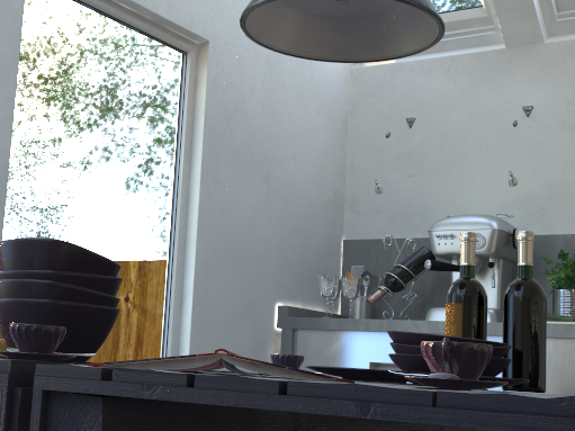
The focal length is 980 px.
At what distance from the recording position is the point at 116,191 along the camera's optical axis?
3624 millimetres

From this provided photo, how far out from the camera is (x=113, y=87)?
363cm

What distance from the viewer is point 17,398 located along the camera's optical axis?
3.73ft

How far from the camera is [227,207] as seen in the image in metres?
4.09

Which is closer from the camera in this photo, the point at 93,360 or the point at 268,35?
the point at 268,35

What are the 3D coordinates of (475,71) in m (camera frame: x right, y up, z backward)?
(0.88, 0.68, -4.66)

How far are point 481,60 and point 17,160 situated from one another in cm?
237

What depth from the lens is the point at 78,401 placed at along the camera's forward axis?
3.56 ft

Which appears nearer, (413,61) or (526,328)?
(526,328)

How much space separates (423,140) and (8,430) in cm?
380

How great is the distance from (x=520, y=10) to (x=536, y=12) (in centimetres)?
7

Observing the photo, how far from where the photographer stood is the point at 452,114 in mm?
4688

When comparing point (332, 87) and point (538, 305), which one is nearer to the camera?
point (538, 305)

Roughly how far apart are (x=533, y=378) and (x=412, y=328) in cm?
194

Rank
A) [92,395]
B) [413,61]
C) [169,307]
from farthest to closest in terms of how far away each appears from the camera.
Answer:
[413,61] → [169,307] → [92,395]

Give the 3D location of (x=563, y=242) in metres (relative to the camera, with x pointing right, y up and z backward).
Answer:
(1.19, -0.12, -4.29)

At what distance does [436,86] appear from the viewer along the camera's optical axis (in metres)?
4.76

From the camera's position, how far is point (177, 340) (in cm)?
385

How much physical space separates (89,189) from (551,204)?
2.06 m

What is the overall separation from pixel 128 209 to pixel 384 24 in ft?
5.64

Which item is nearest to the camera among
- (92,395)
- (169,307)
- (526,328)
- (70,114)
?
(92,395)

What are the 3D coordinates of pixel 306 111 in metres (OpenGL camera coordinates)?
(0.09, 0.49, -4.65)

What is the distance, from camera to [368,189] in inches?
192
